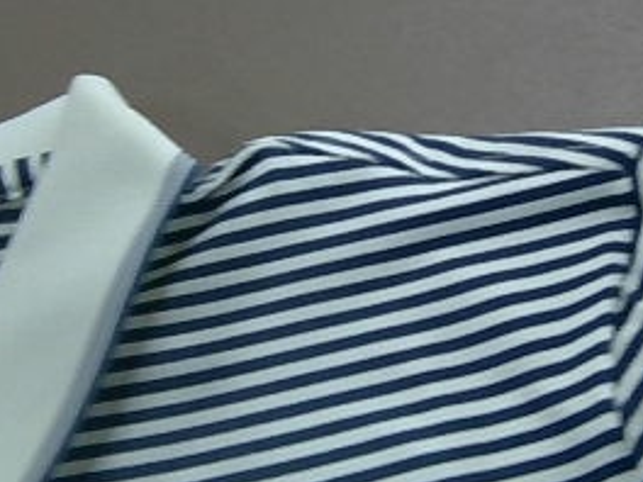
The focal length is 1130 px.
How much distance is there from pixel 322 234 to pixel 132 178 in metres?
0.047

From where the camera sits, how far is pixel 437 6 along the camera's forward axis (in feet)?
0.986

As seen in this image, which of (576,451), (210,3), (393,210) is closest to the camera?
(576,451)

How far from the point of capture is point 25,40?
328mm

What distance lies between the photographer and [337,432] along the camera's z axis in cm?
25.0

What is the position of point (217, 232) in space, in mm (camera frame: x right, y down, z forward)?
(-24, -2, 271)

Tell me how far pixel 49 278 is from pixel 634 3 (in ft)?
0.530

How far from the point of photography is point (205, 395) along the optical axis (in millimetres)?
261

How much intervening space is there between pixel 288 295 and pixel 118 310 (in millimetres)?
38

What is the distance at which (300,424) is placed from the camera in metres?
0.253

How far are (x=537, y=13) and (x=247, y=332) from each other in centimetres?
11.3

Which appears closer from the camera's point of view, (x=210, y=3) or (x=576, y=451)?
(x=576, y=451)

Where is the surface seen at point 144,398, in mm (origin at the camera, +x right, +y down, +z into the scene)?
(-39, 35, 265)

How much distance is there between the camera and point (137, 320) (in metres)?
0.270

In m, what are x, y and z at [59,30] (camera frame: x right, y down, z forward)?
(-0.074, -0.060, 0.327)

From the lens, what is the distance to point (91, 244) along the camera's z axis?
26.9 cm

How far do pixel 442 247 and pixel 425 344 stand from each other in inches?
0.92

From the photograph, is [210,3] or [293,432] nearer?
[293,432]

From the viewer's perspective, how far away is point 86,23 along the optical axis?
0.326 m

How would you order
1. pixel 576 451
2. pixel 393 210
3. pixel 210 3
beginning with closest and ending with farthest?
1. pixel 576 451
2. pixel 393 210
3. pixel 210 3

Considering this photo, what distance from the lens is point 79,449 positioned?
26.3cm

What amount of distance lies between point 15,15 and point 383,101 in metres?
0.115

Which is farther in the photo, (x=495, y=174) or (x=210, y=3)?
(x=210, y=3)
